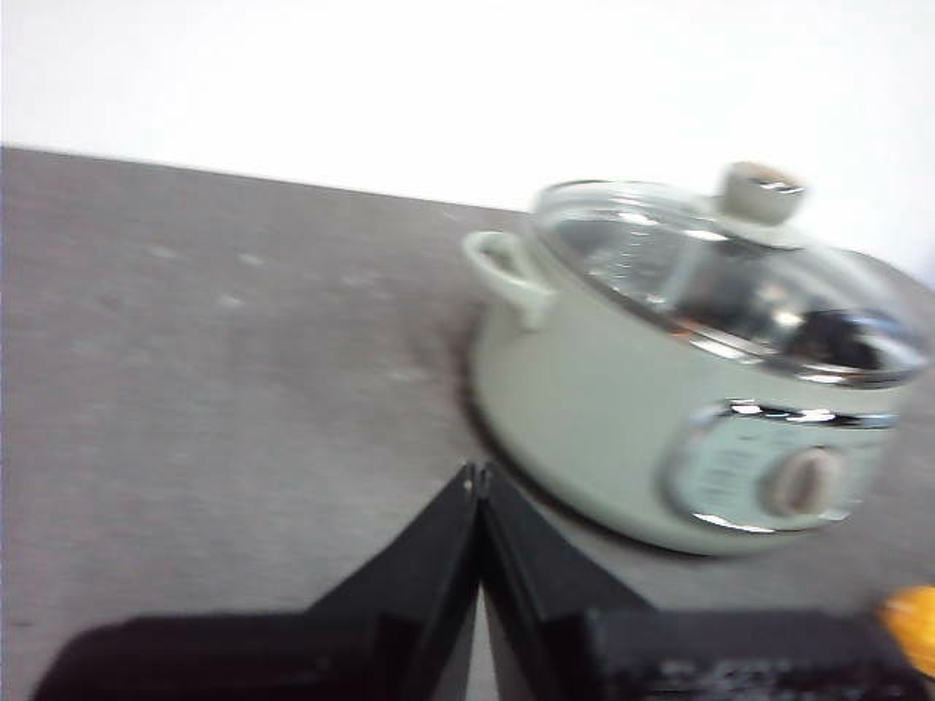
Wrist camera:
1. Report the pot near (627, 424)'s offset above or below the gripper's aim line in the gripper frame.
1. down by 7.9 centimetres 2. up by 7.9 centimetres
1
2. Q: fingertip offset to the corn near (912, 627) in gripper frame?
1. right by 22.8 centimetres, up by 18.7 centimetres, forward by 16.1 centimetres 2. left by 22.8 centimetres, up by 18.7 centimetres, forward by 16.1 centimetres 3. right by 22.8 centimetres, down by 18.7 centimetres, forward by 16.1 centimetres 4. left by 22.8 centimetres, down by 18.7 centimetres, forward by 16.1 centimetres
3
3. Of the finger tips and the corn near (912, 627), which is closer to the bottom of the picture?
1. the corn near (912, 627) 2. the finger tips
1
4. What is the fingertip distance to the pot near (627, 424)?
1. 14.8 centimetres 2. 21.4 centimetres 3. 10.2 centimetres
2
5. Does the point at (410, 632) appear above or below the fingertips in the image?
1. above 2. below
2
